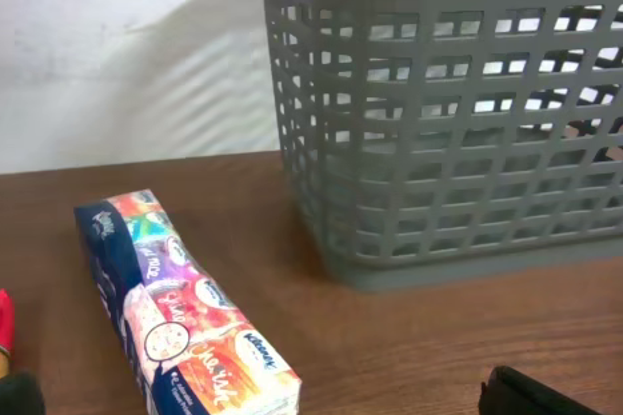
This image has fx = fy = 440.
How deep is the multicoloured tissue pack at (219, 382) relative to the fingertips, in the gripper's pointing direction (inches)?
Approximately 4.0 inches.
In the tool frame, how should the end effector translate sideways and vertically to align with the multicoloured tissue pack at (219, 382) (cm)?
It's 2.7 centimeters to the left and 9.6 centimeters down.
